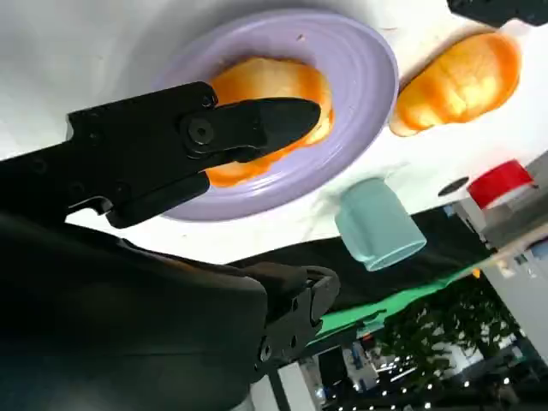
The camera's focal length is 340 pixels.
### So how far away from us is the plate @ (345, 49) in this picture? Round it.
20 cm.

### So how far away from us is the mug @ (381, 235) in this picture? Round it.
38 cm.

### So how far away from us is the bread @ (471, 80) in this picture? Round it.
25 cm.

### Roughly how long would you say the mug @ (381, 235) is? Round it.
12 cm.

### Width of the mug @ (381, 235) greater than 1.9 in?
Yes.

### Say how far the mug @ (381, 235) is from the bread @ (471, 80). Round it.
19 cm.

